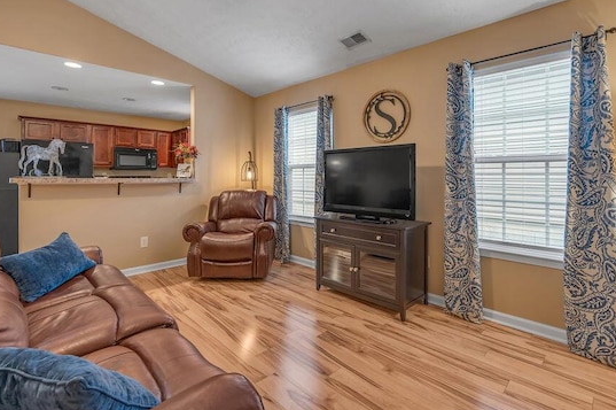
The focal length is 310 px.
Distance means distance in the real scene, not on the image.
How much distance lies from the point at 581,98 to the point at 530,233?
42.2 inches

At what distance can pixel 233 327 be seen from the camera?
2595 mm

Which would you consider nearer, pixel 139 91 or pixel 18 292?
pixel 18 292

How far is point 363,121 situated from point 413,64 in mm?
789

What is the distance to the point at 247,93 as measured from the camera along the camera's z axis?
499 cm

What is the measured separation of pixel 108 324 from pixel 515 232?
9.91 feet

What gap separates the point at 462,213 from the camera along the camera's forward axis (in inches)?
110

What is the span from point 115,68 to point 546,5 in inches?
166

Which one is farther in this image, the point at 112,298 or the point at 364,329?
the point at 364,329

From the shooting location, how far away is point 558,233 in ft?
8.25

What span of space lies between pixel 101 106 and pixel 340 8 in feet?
14.5

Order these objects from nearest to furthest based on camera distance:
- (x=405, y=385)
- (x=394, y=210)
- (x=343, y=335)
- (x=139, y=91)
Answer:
(x=405, y=385) < (x=343, y=335) < (x=394, y=210) < (x=139, y=91)

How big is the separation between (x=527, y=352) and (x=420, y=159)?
1825mm

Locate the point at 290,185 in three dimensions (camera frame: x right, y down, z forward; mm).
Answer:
(-267, -301, 4727)

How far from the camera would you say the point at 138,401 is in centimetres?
83

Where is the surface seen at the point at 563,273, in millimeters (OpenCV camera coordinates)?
(1875, 502, 2354)

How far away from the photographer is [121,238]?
3.90 metres

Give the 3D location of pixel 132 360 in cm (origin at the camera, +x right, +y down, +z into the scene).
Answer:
(-74, 65, 131)

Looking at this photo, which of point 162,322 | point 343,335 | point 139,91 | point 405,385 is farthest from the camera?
point 139,91

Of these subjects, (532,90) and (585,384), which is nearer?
(585,384)

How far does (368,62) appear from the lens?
3557 millimetres

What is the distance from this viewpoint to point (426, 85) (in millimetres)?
3109

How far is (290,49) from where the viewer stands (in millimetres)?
3537
